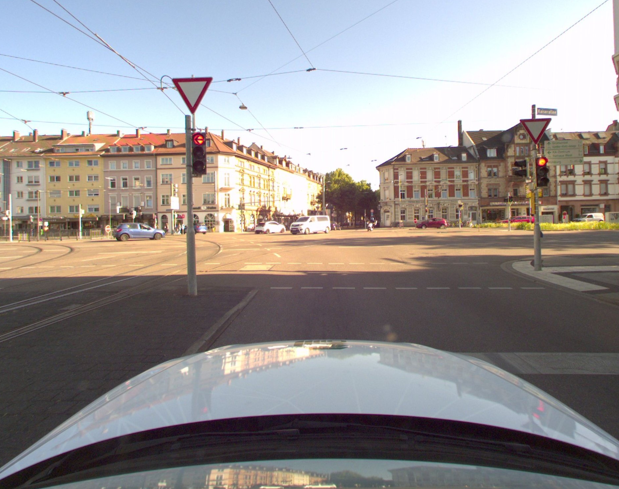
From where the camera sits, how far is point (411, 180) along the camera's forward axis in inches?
2219

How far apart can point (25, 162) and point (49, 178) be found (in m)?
5.04

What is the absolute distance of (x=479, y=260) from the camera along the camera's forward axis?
1134 centimetres

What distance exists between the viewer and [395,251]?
14191 millimetres

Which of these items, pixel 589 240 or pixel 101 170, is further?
pixel 101 170

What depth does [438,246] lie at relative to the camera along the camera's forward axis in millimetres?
16243

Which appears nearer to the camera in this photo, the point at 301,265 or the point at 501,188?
the point at 301,265

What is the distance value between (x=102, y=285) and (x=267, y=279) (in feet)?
12.3

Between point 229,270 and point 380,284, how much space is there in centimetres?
433

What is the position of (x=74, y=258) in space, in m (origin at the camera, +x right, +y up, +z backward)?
(-10.01, -0.55, -14.01)

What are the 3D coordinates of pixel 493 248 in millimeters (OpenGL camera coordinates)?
(8670, -151, -14970)

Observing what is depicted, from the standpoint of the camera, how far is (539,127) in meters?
8.64

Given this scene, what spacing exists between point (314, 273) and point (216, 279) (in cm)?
257

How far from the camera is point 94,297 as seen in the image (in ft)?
21.1

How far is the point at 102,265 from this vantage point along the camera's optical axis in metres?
11.6

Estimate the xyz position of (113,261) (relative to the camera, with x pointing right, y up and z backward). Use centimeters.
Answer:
(-765, -60, -1278)

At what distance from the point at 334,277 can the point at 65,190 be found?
68466mm

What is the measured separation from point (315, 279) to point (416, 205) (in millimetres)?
52800

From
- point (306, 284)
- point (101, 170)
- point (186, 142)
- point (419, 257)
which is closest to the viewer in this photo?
point (186, 142)

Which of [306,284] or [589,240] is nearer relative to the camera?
[306,284]

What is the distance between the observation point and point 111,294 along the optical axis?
22.0ft

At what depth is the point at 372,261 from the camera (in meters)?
11.2

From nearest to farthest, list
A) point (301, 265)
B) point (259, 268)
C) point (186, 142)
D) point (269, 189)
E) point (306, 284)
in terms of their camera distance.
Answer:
point (186, 142), point (306, 284), point (259, 268), point (301, 265), point (269, 189)
